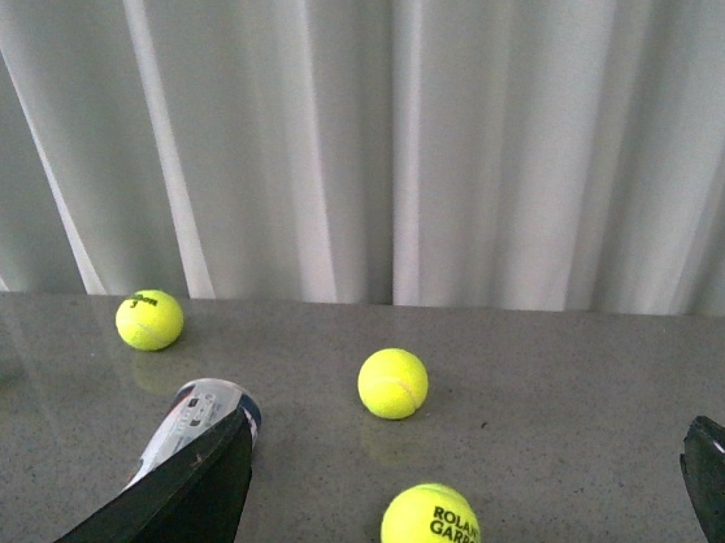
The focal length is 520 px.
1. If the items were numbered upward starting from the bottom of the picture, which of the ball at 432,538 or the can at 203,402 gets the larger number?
The can
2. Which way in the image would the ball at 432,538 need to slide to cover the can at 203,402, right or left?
Left
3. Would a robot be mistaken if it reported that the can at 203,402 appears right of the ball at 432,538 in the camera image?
Yes
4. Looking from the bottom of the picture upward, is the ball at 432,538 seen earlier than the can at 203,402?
Yes
